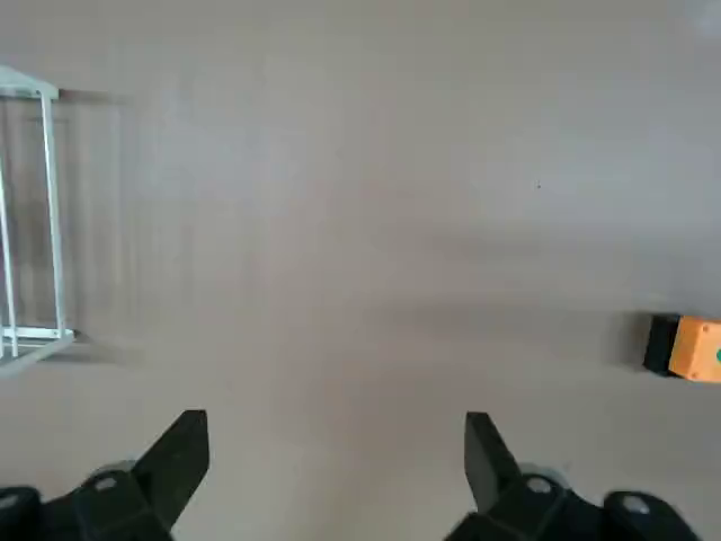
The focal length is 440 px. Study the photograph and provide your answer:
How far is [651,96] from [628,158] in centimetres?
7.8

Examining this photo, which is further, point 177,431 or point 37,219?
point 37,219

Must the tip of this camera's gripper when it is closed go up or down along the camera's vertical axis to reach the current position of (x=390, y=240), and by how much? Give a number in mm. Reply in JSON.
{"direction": "up", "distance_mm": 97}

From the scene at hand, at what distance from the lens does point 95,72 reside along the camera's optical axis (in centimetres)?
51.4

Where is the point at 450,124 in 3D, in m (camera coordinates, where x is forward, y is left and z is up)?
(0.537, -0.108, 0.187)

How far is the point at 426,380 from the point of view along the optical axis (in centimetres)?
59.1

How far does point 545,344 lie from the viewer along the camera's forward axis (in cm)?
58.7

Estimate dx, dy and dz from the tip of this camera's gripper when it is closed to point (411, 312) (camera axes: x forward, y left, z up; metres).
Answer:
(0.418, -0.073, 0.003)

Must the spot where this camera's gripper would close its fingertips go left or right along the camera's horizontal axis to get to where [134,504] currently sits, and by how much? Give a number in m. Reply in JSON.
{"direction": "left", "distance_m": 0.038}

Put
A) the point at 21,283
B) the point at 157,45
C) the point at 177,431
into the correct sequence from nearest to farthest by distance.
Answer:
the point at 177,431
the point at 157,45
the point at 21,283

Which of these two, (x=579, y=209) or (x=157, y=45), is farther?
(x=579, y=209)

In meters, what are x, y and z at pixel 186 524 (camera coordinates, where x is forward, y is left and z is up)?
(0.618, 0.251, -0.354)

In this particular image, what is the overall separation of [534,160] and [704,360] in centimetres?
31.3

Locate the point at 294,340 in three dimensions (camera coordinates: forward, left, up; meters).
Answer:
(0.576, 0.089, -0.084)

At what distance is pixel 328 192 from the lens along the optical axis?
54.6 cm

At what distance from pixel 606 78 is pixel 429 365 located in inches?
16.69

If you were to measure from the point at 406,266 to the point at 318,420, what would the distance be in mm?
242

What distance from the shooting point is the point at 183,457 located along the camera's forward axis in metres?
0.121

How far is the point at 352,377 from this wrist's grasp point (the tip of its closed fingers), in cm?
43.9

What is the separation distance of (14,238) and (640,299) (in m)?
0.815

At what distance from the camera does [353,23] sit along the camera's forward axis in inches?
20.25

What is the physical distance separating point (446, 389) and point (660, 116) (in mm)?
442

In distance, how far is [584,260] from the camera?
57.0 cm

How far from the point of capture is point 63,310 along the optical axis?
21.93 inches

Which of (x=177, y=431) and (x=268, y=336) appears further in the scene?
(x=268, y=336)

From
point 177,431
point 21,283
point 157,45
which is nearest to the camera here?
point 177,431

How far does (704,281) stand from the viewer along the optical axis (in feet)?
1.903
